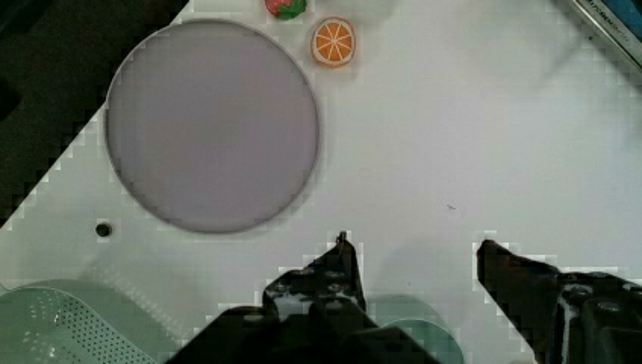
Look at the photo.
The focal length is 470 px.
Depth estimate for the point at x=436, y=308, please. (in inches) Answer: 19.8 in
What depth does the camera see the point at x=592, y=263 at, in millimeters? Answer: 514 mm
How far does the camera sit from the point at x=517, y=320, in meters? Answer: 0.149 m
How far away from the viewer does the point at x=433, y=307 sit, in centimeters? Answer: 50.4 cm
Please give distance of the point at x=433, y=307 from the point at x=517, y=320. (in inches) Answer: 14.6 in
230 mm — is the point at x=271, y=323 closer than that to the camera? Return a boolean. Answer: true
